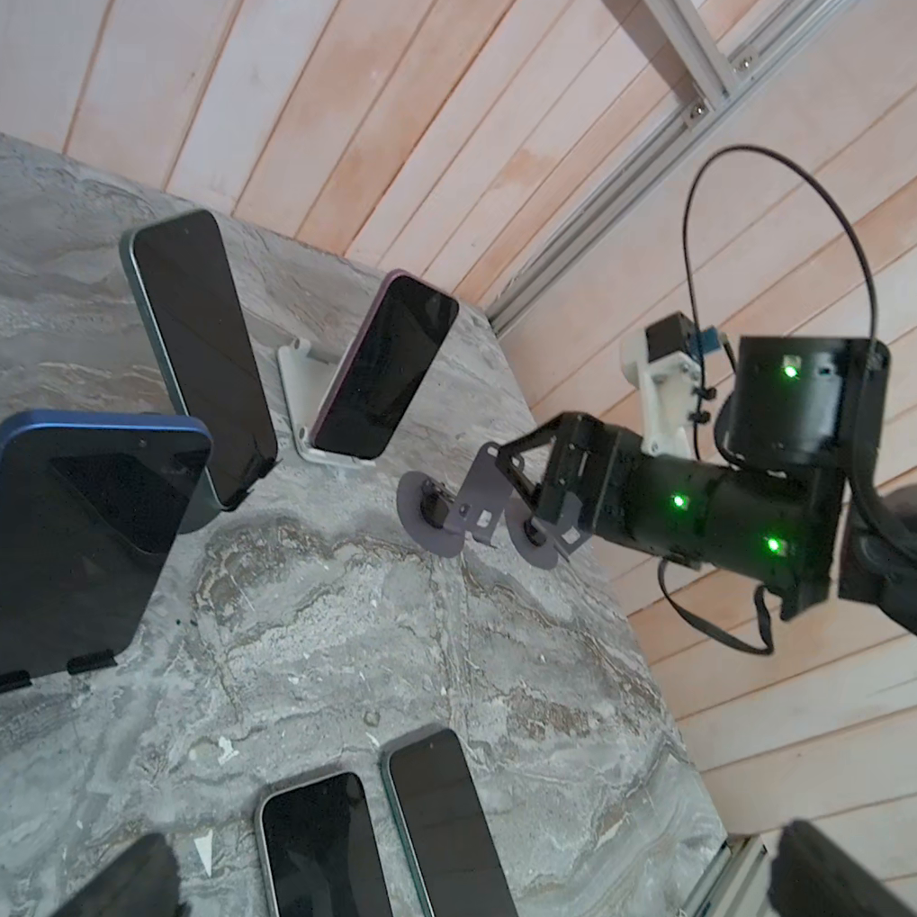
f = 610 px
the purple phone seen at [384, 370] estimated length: 0.147 m
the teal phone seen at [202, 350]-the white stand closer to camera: The teal phone
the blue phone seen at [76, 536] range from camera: 0.233 m
